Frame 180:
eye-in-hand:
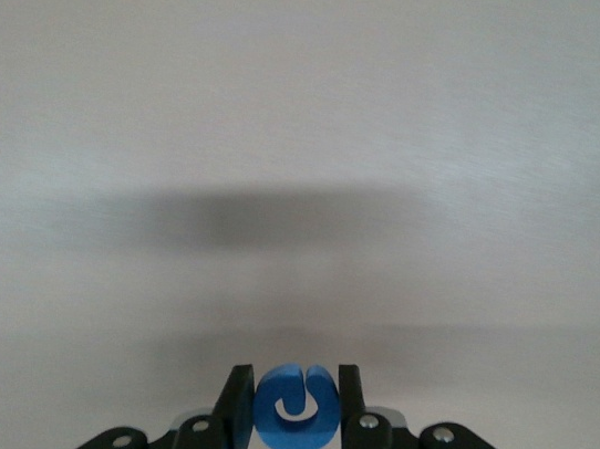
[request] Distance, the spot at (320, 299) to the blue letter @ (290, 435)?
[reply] About 79 mm apart.
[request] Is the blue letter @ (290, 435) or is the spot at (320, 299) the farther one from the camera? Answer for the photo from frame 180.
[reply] The spot at (320, 299) is further away.
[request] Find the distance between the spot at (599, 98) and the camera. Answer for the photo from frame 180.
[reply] It's 185 mm away.
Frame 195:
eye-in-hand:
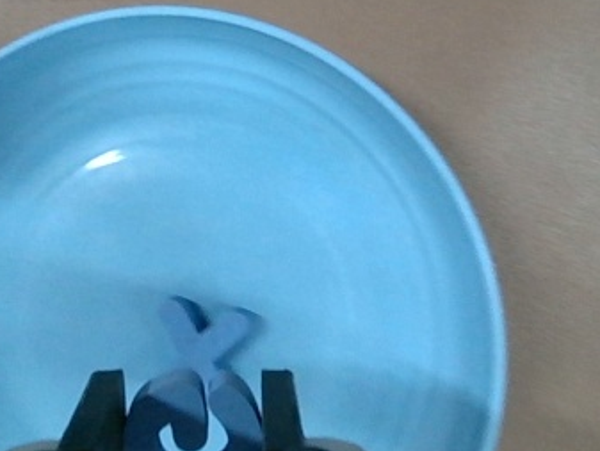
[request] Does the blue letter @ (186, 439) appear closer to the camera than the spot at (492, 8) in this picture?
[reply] Yes
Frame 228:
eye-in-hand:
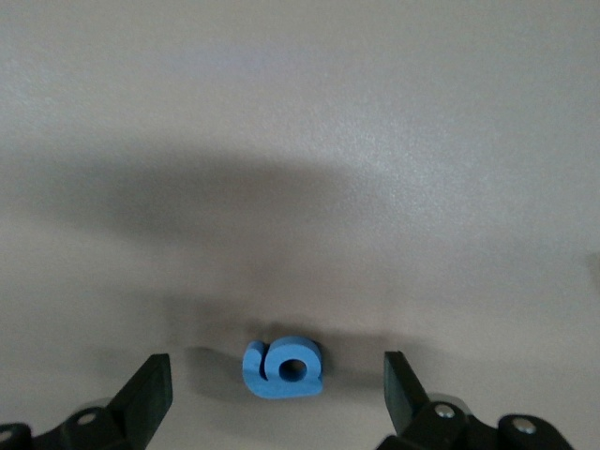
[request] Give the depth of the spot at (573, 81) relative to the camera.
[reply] Roughly 142 mm from the viewpoint.
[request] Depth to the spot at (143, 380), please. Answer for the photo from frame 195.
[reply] Depth: 225 mm.
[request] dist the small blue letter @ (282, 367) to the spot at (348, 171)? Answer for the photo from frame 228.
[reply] About 88 mm apart.
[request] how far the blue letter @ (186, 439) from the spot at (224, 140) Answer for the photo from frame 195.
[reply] approx 100 mm
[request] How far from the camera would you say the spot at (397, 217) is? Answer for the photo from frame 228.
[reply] Roughly 149 mm.
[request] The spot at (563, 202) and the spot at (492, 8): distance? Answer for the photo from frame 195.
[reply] Around 63 mm, point to point.
